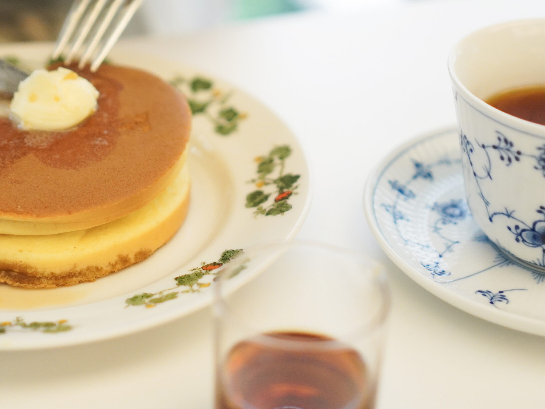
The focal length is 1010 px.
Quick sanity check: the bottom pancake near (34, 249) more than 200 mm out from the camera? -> Yes.
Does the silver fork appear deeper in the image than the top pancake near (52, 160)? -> Yes.
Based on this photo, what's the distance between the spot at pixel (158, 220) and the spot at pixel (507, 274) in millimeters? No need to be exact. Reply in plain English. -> Approximately 138 mm.
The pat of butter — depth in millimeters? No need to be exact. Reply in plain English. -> Approximately 415 mm.
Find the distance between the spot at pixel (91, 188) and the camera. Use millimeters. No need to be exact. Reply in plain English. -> It's roughly 386 mm from the lens.
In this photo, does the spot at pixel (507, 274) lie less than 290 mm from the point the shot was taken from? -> No.
